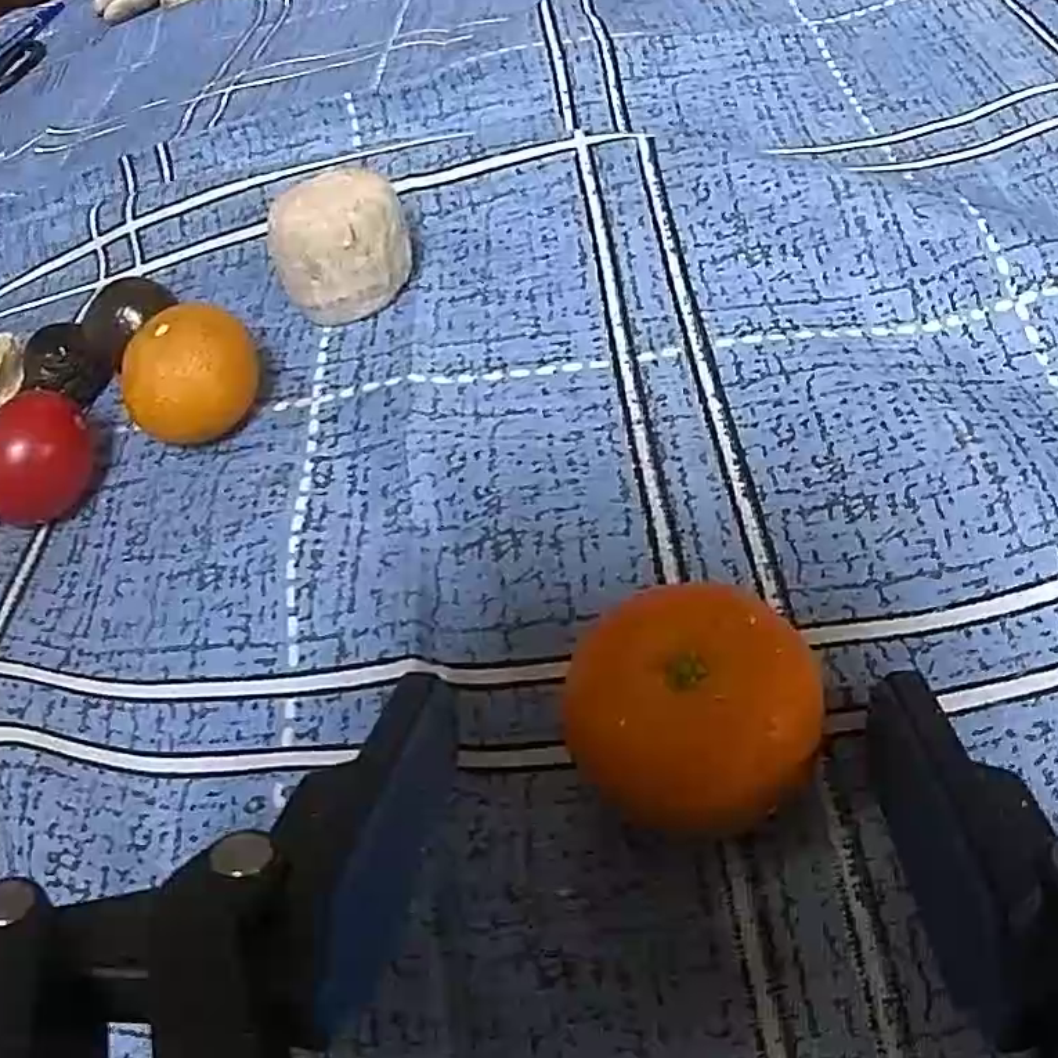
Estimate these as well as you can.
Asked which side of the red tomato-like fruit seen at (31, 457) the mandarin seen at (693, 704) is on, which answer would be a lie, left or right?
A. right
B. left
B
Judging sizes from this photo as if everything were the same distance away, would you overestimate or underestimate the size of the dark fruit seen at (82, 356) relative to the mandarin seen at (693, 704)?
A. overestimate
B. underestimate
B
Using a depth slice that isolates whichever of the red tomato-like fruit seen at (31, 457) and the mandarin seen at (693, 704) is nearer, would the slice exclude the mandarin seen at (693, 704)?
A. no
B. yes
A
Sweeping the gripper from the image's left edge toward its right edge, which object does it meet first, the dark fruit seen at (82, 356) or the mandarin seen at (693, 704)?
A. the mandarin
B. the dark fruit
B
